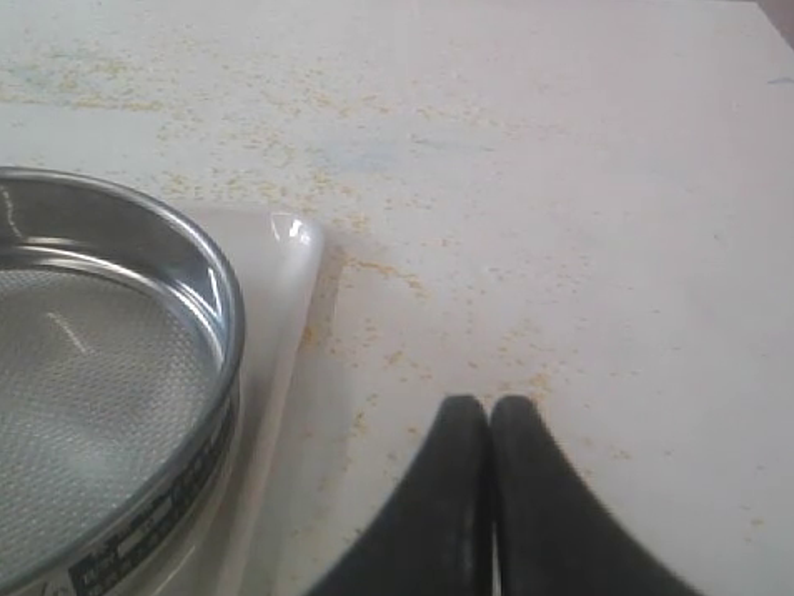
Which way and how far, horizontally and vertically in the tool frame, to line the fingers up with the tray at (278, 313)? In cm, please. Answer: 8.4 cm left, 8.1 cm down
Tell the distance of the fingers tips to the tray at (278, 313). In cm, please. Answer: Approximately 25.4 cm
